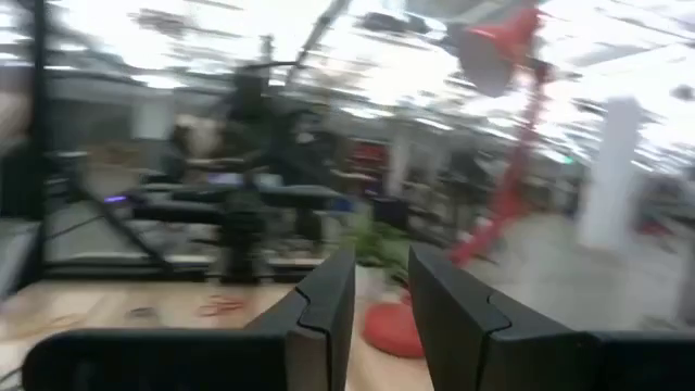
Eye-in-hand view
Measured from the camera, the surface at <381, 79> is 4.44 m away.
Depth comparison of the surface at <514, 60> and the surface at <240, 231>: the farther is the surface at <240, 231>.
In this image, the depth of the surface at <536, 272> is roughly 4.06 m.
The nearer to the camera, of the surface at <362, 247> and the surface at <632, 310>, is the surface at <362, 247>.
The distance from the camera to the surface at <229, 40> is 3.62 m.
